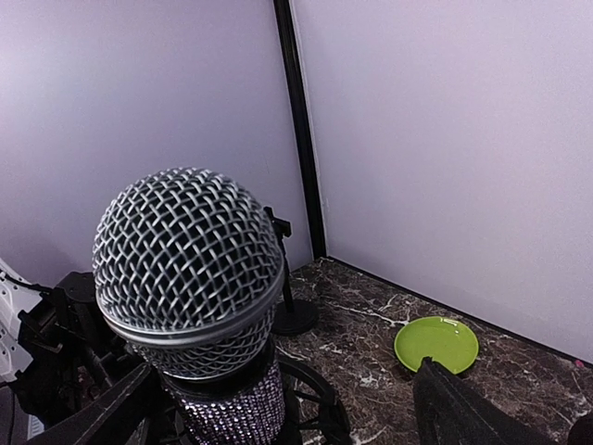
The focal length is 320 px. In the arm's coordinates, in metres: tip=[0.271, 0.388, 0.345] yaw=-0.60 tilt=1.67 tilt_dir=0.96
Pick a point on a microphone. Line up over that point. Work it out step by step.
Microphone: pixel (188, 260)
Spot straight below the gripper: (289, 384)
Offset right in the image ≈ -0.014 m
Offset up in the image ≈ -0.012 m (measured in the arm's xy plane; from this camera angle, the point appears above the landing spot)
Image right, in the arm's axes = (cos(yaw), sin(yaw)) = (cos(-0.60), sin(-0.60)) = (0.825, -0.565)
Image up, in the arm's axes = (-sin(yaw), cos(yaw)) = (0.565, 0.825)
Move = offset right × image right + offset up × image up = -0.014 × (0.825, -0.565) + (-0.012) × (0.565, 0.825) = (-0.018, -0.002) m
Goal = tip + move = (0.271, 0.388) + (-0.018, -0.002) = (0.253, 0.386) m
Length of the move = √((-0.018)² + (-0.002)²) = 0.018 m
Already lined up (within 0.02 m)? 0.018 < 0.02, so yes
